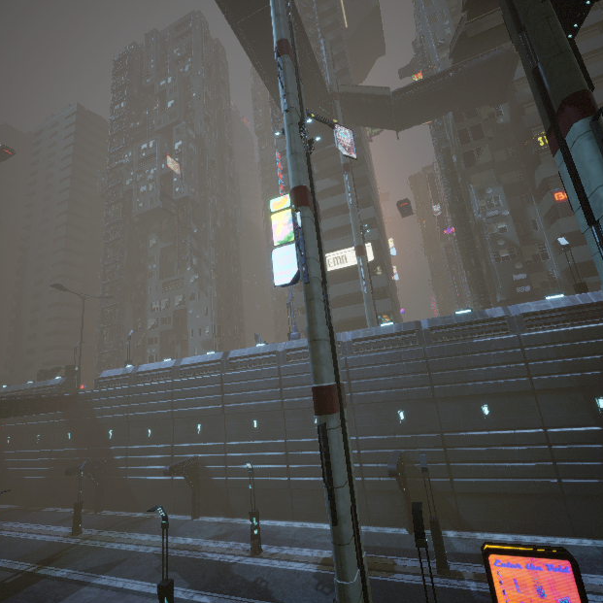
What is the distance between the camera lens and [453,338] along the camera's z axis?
2266 centimetres

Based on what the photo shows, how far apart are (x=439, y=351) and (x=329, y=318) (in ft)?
41.5

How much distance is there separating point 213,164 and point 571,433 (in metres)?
61.1

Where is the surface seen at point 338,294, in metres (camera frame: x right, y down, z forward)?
(4.59, -0.83, 38.46)

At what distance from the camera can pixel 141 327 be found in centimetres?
5399

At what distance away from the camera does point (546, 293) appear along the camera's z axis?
102 ft

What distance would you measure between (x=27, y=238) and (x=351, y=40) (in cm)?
8169

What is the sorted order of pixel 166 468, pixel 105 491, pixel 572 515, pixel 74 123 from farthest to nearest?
1. pixel 74 123
2. pixel 105 491
3. pixel 166 468
4. pixel 572 515

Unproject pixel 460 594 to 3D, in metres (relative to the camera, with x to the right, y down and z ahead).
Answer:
(7.49, 13.79, 14.57)

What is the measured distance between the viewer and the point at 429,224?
73.8 metres

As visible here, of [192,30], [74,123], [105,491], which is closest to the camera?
[105,491]

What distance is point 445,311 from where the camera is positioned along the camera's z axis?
69118mm

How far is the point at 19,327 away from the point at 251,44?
74.3 metres

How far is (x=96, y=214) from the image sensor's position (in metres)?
75.3

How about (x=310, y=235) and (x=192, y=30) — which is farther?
(x=192, y=30)

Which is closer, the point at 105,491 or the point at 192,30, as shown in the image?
the point at 105,491

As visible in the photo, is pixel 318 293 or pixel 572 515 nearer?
pixel 318 293

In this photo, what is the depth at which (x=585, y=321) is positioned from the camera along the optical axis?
19.9 metres

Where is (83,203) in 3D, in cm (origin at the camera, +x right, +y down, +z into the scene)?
(-5090, -2285, 7258)

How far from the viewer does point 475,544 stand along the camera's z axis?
60.6ft

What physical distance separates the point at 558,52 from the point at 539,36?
123 cm

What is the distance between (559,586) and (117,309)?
6144 cm

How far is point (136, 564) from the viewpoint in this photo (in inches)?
805
